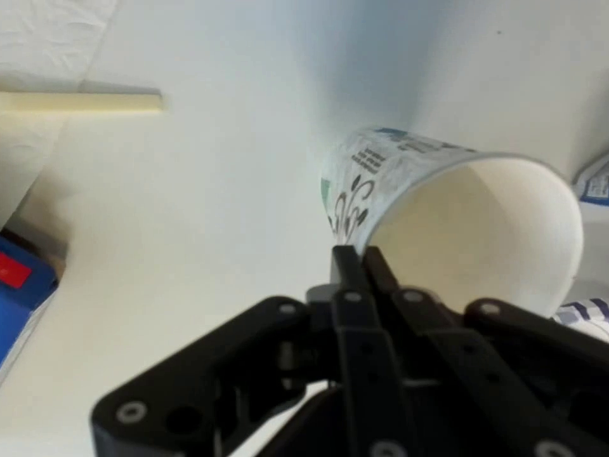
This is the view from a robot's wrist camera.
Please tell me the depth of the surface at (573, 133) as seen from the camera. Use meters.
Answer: It's roughly 0.309 m from the lens.
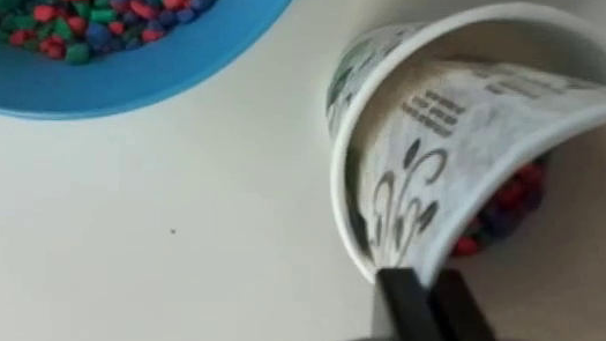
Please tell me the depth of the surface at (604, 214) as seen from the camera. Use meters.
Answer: It's roughly 0.243 m from the lens.
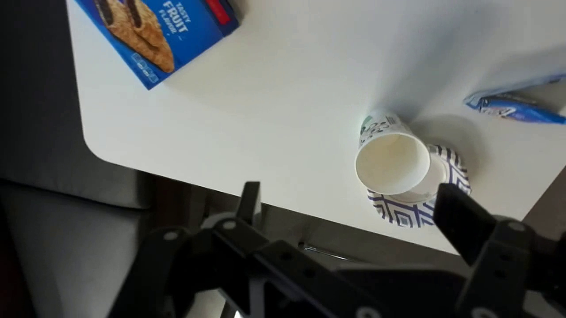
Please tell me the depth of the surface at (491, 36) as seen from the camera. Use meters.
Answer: It's roughly 0.415 m from the lens.
